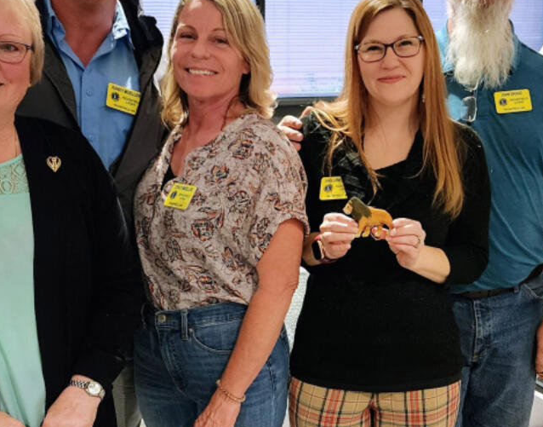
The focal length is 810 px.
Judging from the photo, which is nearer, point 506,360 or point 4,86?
point 4,86

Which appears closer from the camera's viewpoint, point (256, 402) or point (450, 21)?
point (256, 402)

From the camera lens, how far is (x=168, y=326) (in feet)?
5.67

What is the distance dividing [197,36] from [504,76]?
0.77 meters

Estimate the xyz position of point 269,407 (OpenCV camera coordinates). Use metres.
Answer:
(0.00, 0.42, 1.74)

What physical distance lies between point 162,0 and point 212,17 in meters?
5.01

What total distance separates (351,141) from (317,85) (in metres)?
5.40

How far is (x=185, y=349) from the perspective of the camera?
1.71m

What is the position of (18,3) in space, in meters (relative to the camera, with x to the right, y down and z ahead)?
(-0.46, -0.38, 1.53)

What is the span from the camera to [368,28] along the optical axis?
1766 mm

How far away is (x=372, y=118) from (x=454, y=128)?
0.61ft

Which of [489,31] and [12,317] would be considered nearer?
[12,317]

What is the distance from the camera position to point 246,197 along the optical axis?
1664 millimetres

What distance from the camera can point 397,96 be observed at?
68.7 inches

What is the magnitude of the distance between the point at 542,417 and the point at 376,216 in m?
1.22

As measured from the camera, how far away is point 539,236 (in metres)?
2.01

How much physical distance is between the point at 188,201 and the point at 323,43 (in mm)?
5627

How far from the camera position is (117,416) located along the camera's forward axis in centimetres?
199

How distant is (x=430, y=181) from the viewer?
1.76 metres

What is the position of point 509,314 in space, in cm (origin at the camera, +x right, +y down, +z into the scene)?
(60, 26, 201)

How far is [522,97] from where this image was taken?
1963mm
